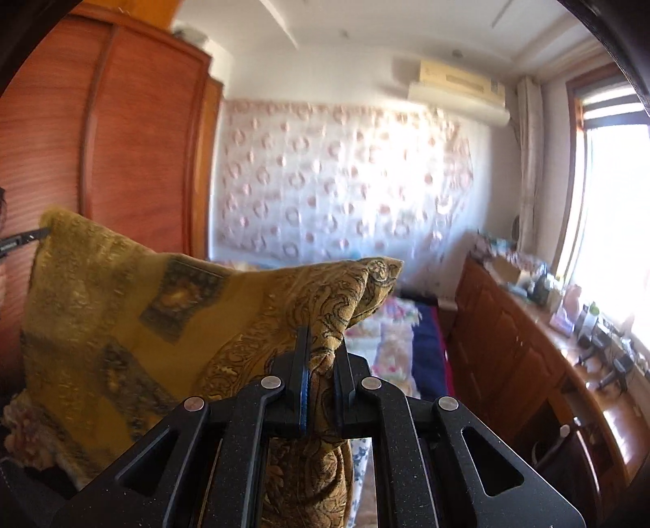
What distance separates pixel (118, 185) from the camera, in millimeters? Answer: Along the camera's viewing axis, pixel (118, 185) is 809 mm out.
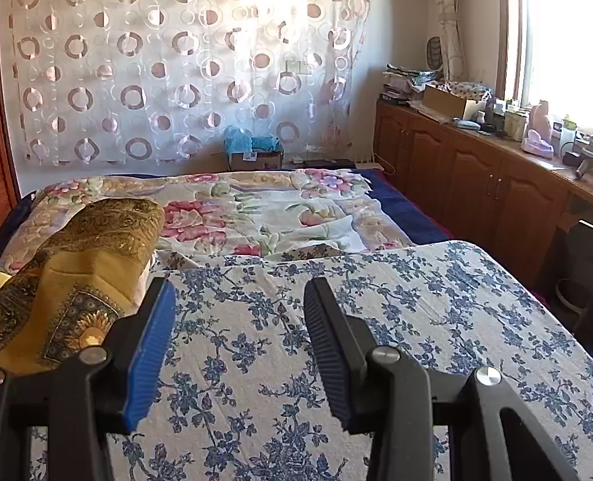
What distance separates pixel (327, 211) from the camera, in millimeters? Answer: Along the camera's viewing axis, pixel (327, 211) is 1286 mm out.
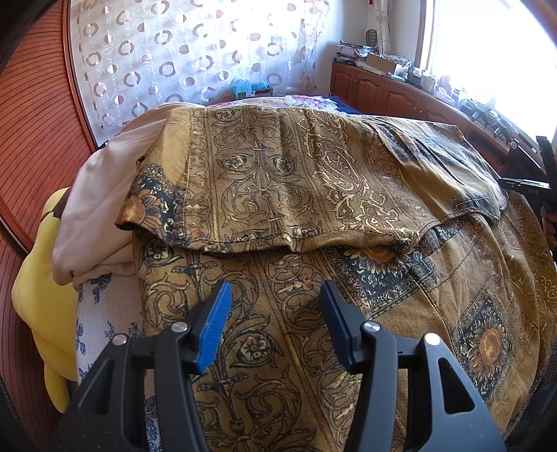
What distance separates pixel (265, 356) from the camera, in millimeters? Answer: Along the camera's viewing axis, pixel (265, 356) is 97 mm out.
